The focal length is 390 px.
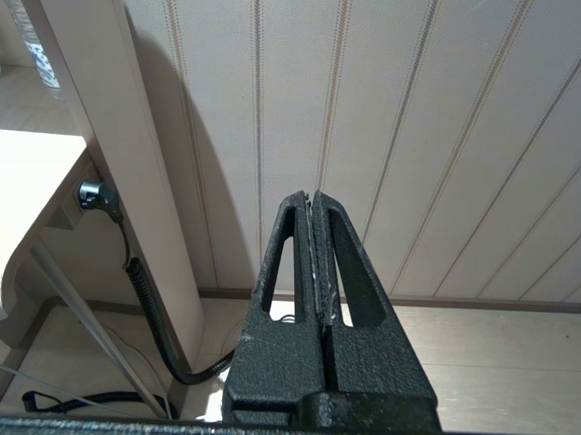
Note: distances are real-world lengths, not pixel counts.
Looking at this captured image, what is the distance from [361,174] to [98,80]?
19.46 inches

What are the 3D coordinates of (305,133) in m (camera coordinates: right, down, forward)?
(0.024, -0.151, 0.703)

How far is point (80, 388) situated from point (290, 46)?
0.994 meters

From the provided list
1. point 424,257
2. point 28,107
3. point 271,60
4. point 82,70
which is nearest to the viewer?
point 82,70

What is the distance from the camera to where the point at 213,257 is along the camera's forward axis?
1055 millimetres

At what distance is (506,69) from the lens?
0.569 metres

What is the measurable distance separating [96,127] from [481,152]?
2.001ft

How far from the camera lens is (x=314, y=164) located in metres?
0.757

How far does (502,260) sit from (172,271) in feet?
2.440

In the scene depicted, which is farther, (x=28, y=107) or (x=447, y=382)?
(x=447, y=382)

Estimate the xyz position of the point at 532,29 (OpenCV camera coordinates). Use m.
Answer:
(0.322, -0.252, 0.524)

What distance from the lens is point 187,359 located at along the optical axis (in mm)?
930

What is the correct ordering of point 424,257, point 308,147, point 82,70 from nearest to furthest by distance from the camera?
point 82,70 → point 308,147 → point 424,257

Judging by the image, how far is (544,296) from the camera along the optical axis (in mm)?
1011

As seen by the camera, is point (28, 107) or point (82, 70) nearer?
point (82, 70)

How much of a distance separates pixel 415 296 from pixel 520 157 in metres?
0.534

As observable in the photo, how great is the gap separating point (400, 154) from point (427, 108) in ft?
0.341

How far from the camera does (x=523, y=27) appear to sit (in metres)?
0.524

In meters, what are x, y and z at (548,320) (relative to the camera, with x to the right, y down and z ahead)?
(0.732, 0.294, 1.116)

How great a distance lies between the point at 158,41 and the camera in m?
0.587

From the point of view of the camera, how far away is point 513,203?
76.8cm

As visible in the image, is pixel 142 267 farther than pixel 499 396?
No

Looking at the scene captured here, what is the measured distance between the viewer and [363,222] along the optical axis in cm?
87.7
